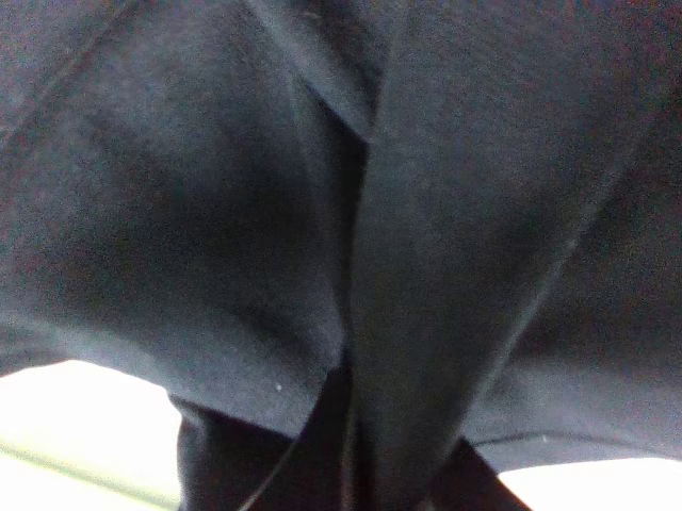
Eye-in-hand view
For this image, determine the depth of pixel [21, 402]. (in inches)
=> 6.9
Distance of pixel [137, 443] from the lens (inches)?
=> 6.9
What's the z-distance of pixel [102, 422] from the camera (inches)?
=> 6.8
